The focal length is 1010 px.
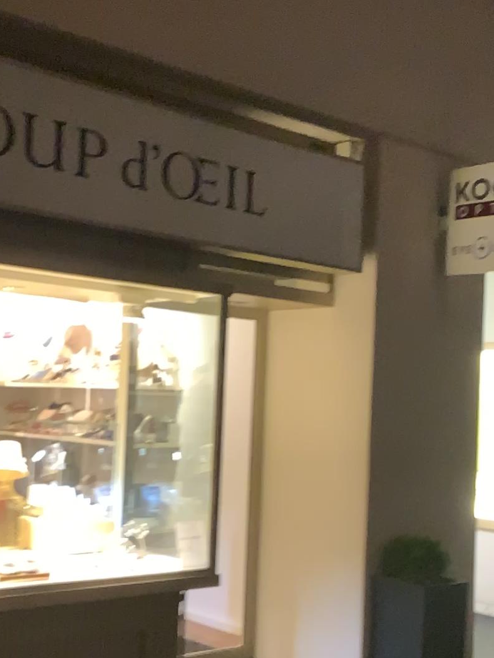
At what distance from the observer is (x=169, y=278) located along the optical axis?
476cm

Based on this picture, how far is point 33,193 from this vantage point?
13.7 feet

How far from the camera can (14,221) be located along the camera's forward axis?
4140 millimetres

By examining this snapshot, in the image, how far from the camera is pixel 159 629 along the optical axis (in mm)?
4719

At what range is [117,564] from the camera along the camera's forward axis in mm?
4530

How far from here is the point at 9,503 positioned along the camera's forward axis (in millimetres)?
4861

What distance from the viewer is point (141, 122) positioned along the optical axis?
4.56m

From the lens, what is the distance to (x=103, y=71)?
4417 mm
